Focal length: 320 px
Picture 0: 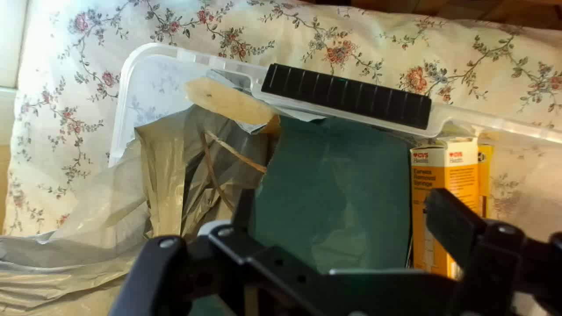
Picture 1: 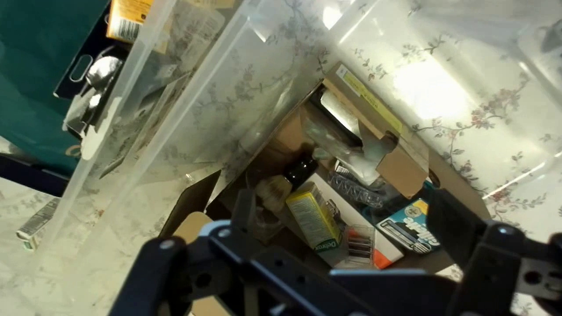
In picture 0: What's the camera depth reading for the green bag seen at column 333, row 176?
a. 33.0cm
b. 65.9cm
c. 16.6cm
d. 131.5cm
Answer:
a. 33.0cm
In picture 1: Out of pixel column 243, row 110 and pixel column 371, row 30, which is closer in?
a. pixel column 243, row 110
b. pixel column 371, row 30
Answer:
b. pixel column 371, row 30
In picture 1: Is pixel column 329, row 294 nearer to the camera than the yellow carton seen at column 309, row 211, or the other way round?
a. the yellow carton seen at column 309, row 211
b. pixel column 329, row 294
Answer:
b. pixel column 329, row 294
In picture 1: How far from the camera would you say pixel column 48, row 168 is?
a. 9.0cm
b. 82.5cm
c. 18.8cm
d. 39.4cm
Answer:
d. 39.4cm
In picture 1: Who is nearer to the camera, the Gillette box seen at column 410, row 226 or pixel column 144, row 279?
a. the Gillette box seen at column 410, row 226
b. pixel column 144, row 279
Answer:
b. pixel column 144, row 279
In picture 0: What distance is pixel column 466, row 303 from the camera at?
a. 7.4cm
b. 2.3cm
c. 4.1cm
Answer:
a. 7.4cm
